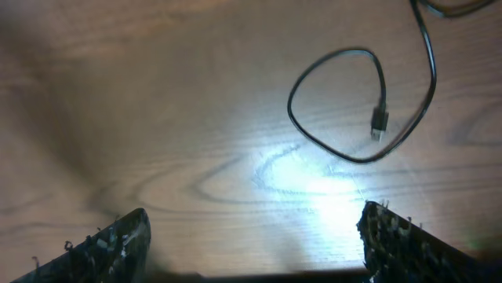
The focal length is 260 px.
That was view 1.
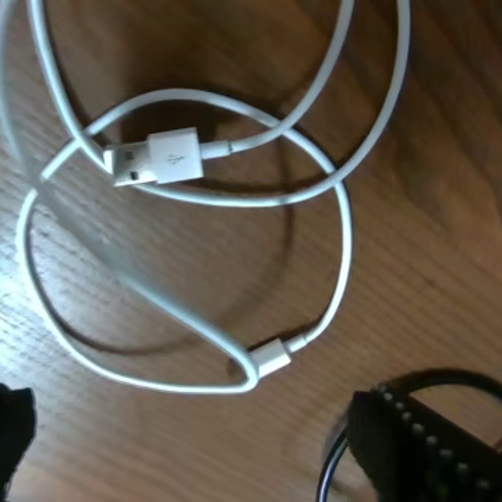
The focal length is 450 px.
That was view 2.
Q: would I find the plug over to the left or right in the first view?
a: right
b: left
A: a
